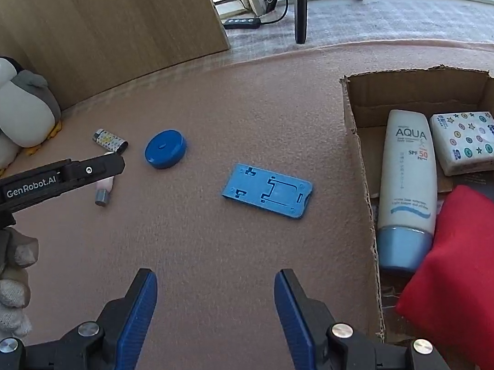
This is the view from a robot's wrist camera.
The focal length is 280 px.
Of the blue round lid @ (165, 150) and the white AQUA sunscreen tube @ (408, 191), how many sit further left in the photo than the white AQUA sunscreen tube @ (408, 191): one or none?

One

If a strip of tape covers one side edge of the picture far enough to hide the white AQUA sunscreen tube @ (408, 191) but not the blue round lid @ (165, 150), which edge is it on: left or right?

Right

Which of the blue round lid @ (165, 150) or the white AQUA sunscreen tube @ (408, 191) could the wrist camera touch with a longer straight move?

The blue round lid

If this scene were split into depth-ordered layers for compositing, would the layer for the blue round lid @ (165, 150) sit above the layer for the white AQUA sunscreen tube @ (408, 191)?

No

